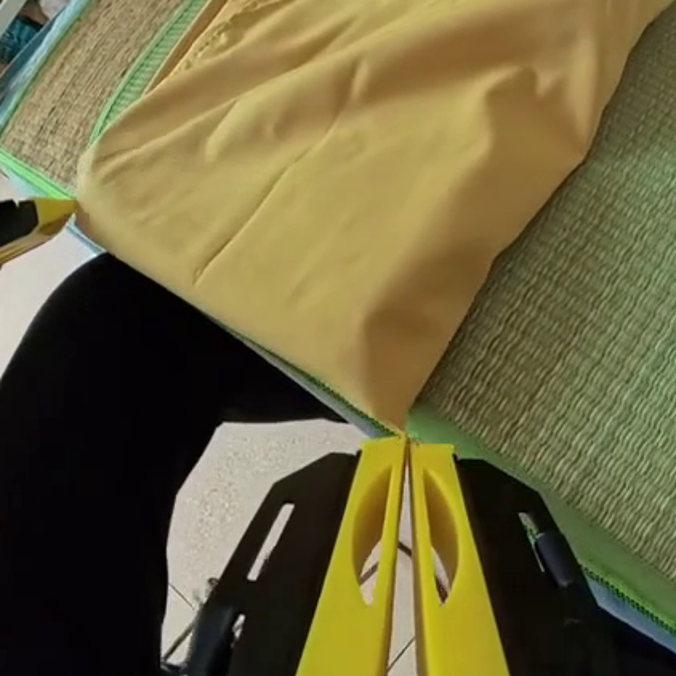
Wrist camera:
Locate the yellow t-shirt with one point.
382,108
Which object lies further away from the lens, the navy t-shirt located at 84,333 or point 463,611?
Not in frame
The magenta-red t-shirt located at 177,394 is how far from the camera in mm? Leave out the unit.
Not in this picture
